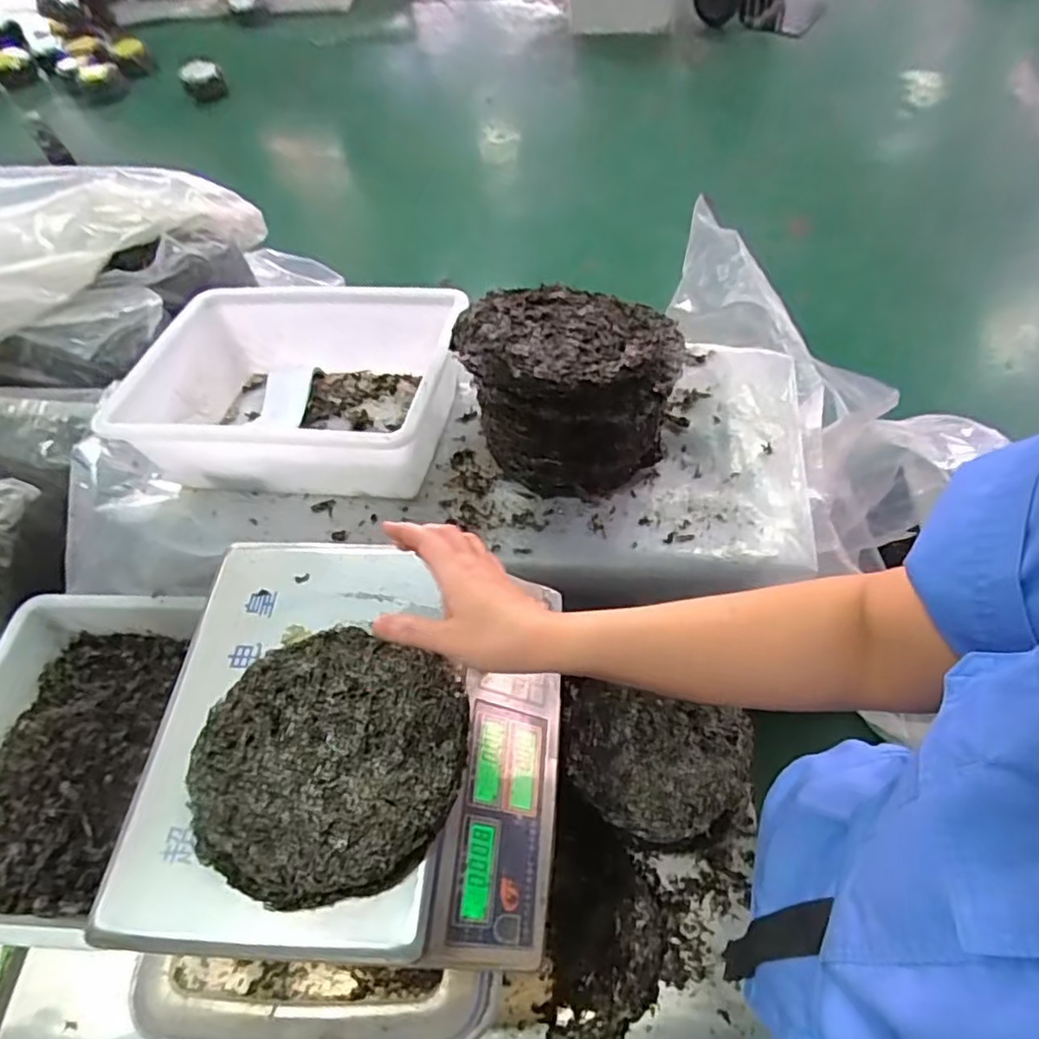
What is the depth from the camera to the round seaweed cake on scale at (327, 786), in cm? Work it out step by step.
Edge pixels: (327, 629), (327, 906)
Physical size across the line of sight ≈ 20.2 cm
Size in pixels = 906 - 629 = 277 px
Focal length ≈ 630 px
Depth = focal length · physical size / size in pixels = 630 · 20.2 / 277 = 45.9 cm
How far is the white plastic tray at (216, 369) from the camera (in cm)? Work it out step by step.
Edge pixels: (102, 397), (451, 411)
Physical size across the line of sight ≈ 42.0 cm
Size in pixels = √((451 - 102)² + (411 - 397)²) = 349 px
Depth = focal length · physical size / size in pixels = 630 · 42.0 / 349 = 75.8 cm
